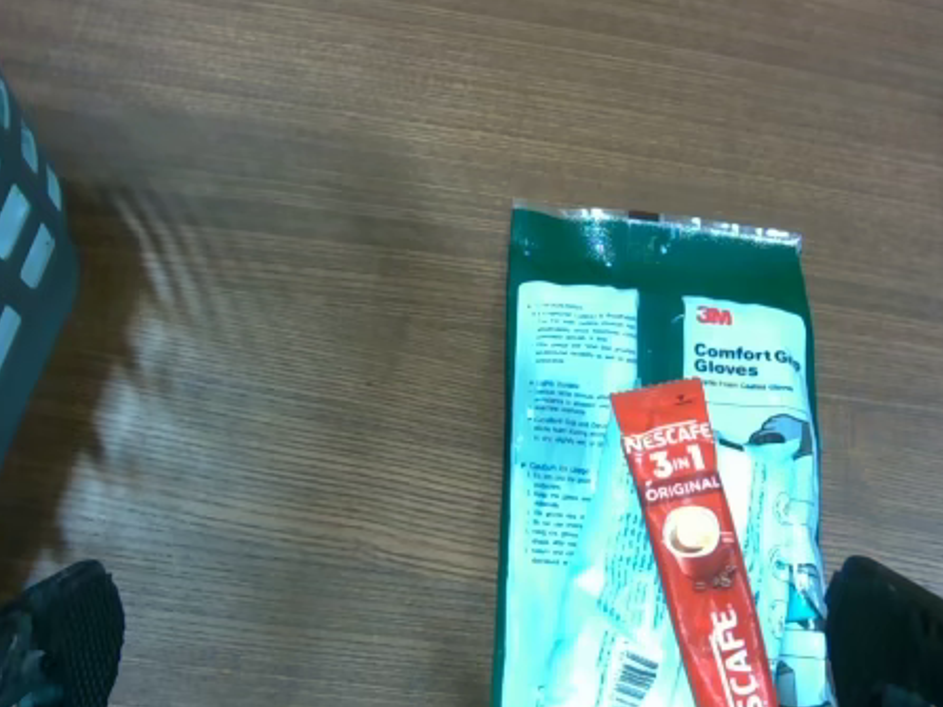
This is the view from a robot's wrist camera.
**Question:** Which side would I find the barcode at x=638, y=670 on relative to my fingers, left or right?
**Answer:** Right!

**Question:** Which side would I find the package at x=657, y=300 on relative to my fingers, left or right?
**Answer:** Right!

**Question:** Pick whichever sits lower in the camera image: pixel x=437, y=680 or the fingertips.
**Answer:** Pixel x=437, y=680 is lower in the camera image.

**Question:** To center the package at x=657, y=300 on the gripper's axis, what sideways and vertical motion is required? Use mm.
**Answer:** Move 76 mm right and 35 mm down.

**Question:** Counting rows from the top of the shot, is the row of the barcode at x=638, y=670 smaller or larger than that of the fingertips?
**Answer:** The row number is larger for the barcode at x=638, y=670.

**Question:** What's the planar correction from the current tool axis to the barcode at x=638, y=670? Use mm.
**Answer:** You'd move 52 mm right and 117 mm down.

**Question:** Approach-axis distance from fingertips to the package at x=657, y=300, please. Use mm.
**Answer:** Still 203 mm.

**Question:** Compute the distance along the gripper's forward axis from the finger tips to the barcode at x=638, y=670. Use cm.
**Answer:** About 8.3 cm.

